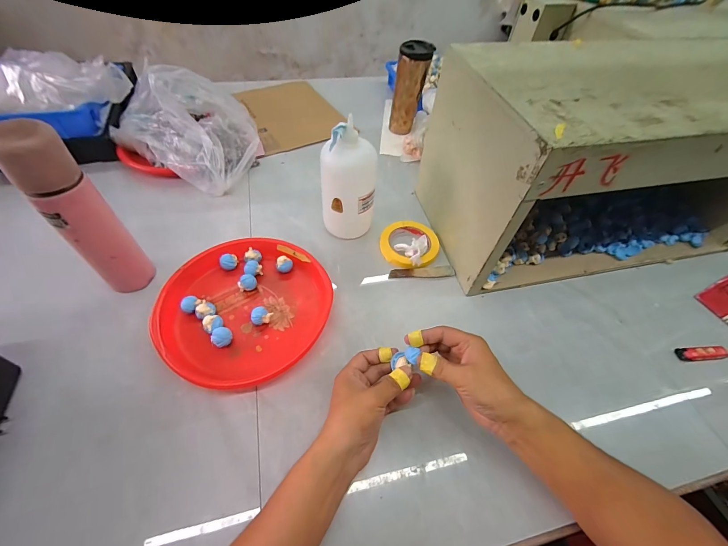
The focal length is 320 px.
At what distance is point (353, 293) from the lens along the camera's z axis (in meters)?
0.536

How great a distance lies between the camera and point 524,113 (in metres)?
0.365

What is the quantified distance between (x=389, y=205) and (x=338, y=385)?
42.1cm

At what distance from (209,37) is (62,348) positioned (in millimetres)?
1905

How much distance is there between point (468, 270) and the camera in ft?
1.747

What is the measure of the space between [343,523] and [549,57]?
2.205 feet

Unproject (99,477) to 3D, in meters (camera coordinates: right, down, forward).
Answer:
(-0.303, 0.234, 0.364)

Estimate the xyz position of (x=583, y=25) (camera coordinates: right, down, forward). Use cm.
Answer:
(45.7, -51.4, 66.1)

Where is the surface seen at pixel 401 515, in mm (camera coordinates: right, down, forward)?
(43, 276, 361)

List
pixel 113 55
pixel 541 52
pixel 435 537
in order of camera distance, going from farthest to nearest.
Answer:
pixel 113 55
pixel 541 52
pixel 435 537

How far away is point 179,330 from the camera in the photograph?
467 millimetres

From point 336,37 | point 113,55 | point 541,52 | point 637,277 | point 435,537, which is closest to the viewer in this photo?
point 435,537

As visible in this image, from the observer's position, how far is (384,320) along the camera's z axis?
512mm

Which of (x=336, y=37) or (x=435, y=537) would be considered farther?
(x=336, y=37)

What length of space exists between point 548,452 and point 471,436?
0.099 metres

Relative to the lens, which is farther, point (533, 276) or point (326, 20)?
point (326, 20)

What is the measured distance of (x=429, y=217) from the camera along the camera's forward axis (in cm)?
64.6

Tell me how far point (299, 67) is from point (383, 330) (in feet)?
6.304

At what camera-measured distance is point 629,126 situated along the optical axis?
35.8cm

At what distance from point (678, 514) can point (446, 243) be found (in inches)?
17.04

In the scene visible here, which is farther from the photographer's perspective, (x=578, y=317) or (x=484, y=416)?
(x=578, y=317)

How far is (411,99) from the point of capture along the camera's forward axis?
0.747 meters

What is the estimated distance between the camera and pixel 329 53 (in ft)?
6.101
